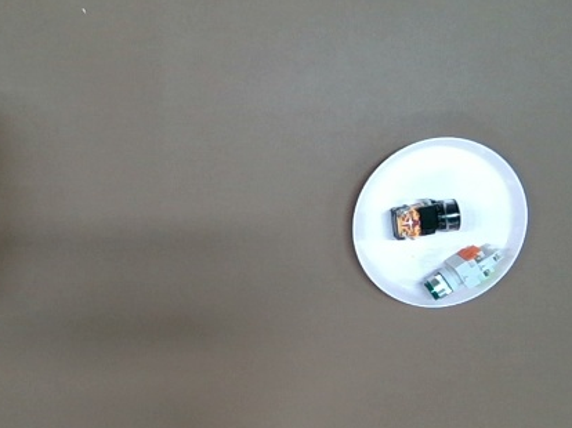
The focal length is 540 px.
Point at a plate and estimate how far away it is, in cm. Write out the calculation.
Pixel: (448, 167)
Opposite edges: (353, 222), (527, 222)
Apparent size = 527 - 353 = 174 px
Real size ≈ 18.4 cm
Distance = focal length × real size / apparent size = 540 × 18.4 / 174 = 57.1 cm
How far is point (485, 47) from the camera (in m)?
0.543
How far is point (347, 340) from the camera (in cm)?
63.1
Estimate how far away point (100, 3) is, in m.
0.559
